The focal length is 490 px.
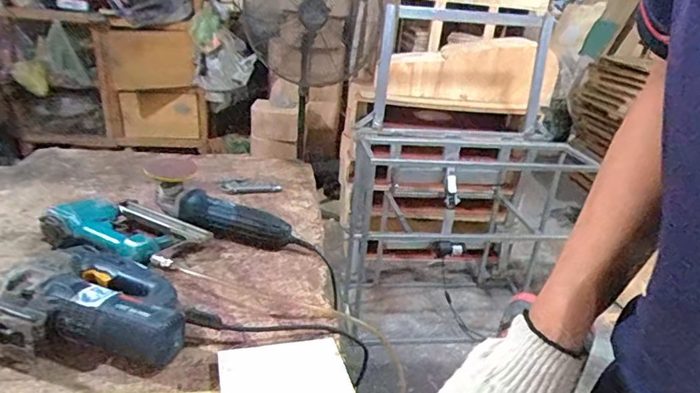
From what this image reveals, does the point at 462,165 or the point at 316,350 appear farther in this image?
the point at 462,165

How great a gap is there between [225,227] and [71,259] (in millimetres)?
242

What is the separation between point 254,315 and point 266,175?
47.5 cm

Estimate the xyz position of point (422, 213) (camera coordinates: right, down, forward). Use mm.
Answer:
(304, 70, 2051)

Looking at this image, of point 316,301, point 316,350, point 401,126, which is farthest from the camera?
point 401,126

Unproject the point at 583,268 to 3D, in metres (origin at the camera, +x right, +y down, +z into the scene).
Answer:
(0.166, 0.051, 0.346)

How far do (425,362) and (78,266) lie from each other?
1225mm

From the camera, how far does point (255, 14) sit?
241.6cm

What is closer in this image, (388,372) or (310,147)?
(388,372)

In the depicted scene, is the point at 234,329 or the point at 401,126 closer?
the point at 234,329

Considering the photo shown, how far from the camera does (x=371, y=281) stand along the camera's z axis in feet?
6.423

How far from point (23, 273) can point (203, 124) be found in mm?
2252

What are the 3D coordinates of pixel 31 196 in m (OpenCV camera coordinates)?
(-0.615, 0.000, 0.946)

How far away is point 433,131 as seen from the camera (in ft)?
5.801

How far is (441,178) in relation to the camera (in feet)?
6.037

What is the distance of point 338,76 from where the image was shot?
96.80 inches

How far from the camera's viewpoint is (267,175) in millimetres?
1104

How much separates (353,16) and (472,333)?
1.718 meters

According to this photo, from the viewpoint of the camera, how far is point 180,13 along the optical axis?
2.373 meters

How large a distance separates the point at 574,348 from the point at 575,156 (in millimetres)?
1552

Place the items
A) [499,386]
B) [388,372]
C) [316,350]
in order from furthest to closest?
[388,372], [316,350], [499,386]

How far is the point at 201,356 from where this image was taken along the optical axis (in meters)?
0.603

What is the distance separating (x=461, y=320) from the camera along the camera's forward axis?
1.814 m
